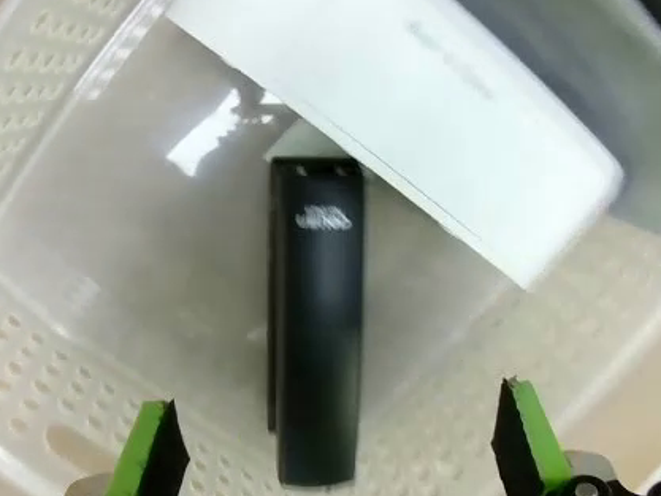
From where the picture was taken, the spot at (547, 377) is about 19.0 cm away.
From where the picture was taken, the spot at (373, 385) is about 24.7 cm away.
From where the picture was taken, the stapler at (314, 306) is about 17.6 cm away.
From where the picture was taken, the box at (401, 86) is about 13.7 cm away.
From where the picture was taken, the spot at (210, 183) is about 21.3 cm away.
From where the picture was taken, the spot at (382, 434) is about 24.0 cm away.
